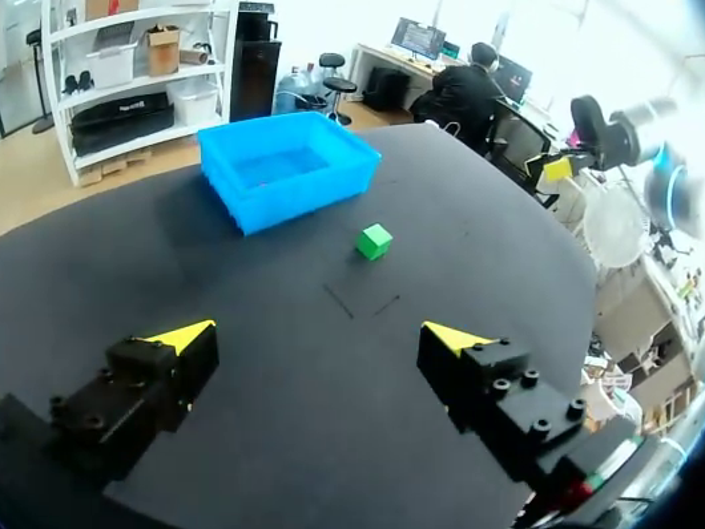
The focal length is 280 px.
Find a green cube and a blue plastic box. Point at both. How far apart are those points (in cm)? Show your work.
Green cube: pixel (374, 241), depth ≈ 33.3 cm
Blue plastic box: pixel (276, 168), depth ≈ 44.8 cm
Difference in the image plane ≈ 17.6 cm
Depth difference = 44.8 − 33.3 = 11.5 cm
Distance = √(difference in the image plane² + depth difference²) = √(17.6² + 11.5²) = 21.0 cm
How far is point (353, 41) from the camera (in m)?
2.318
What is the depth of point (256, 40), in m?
1.670
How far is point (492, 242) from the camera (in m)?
0.429
